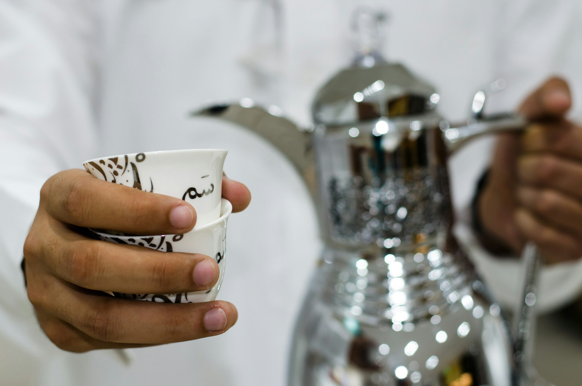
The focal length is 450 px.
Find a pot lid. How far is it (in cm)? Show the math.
Position in the image: (371, 84)
Edge pixels: (314, 100), (427, 82)
Apparent span = sqrt((427 - 314)^2 + (100 - 82)^2) = 114 px
Real span: about 8.0 cm
Distance = focal length * real span / apparent span = 450 * 8.0 / 114 = 31.6 cm
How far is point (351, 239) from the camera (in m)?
0.322
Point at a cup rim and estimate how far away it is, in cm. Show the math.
Position in the image: (160, 153)
Edge pixels: (82, 163), (227, 150)
Apparent span = sqrt((227 - 82)^2 + (163 - 150)^2) = 146 px
Real span: about 6.1 cm
Distance = focal length * real span / apparent span = 450 * 6.1 / 146 = 18.8 cm
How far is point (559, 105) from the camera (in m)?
0.394
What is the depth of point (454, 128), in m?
0.355
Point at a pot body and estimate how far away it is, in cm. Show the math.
Position in the image: (382, 184)
Edge pixels: (318, 172), (449, 196)
Apparent span = sqrt((449 - 318)^2 + (196 - 172)^2) = 133 px
Real span: about 9.2 cm
Distance = focal length * real span / apparent span = 450 * 9.2 / 133 = 31.1 cm
